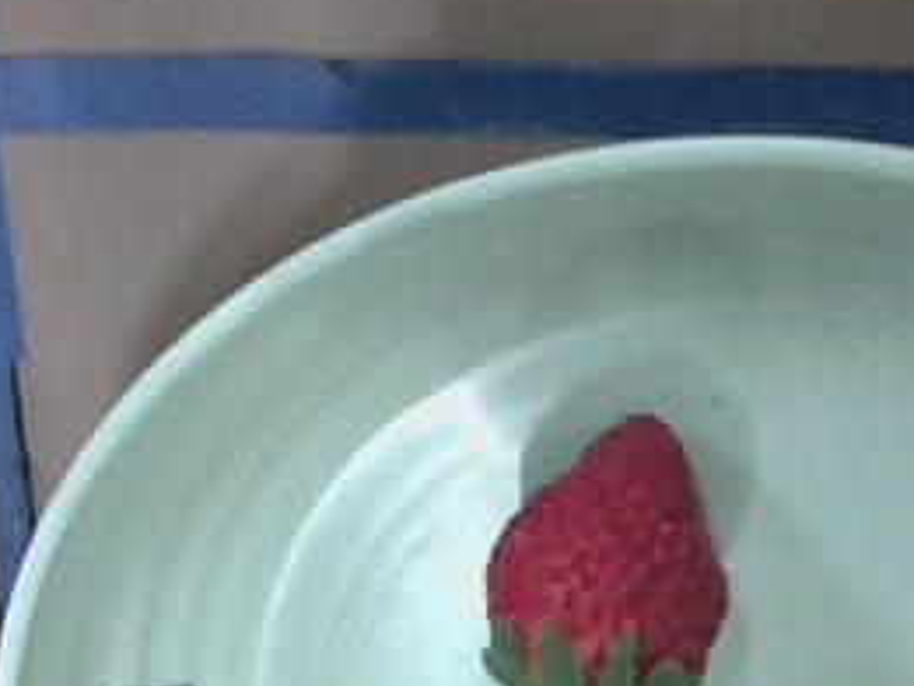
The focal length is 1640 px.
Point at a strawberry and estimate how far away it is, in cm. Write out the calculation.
Position in the image: (607, 593)
Endpoints: (528, 500), (702, 673)
Span in the image = √((702 - 528)² + (673 - 500)²) = 245 px
Physical span ≈ 3.0 cm
Distance from the camera = focal length × physical span / span in the image = 1640 × 3.0 / 245 = 20.1 cm
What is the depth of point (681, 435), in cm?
21.0
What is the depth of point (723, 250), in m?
0.193
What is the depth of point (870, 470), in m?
0.211
